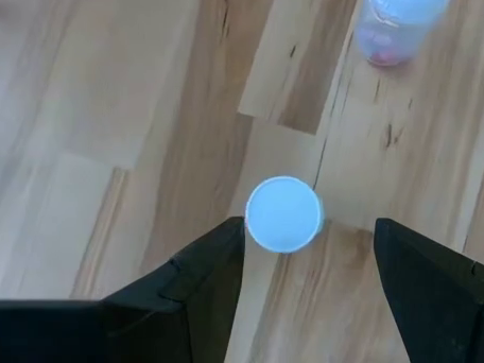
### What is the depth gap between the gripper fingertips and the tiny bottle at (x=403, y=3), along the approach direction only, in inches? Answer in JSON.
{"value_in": 1.9}

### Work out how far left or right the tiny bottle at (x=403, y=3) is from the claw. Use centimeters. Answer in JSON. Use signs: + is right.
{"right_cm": 3.5}

